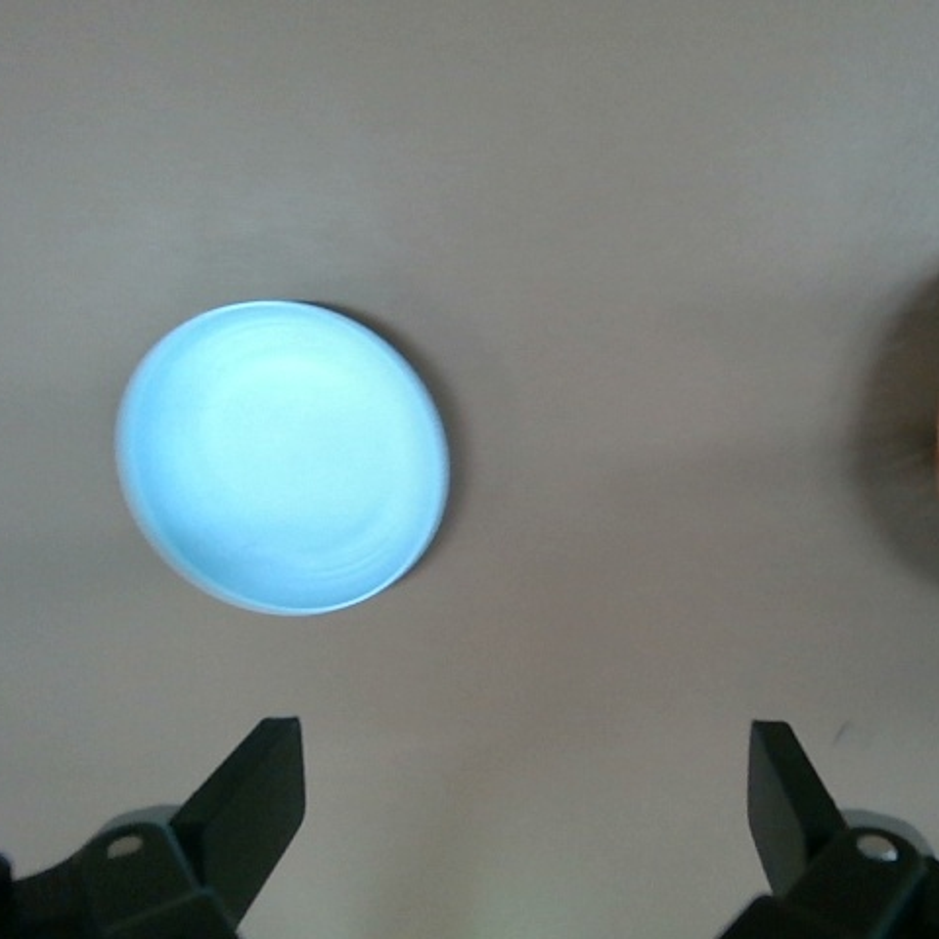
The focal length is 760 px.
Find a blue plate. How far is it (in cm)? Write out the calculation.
Position in the image: (282, 454)
Edges: (118, 457), (447, 457)
Size in pixels = 447 - 118 = 329 px
Real size ≈ 20.2 cm
Distance from the camera = focal length × real size / size in pixels = 760 × 20.2 / 329 = 46.7 cm
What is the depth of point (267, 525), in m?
0.50
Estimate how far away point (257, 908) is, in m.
0.58
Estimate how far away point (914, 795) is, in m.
0.56
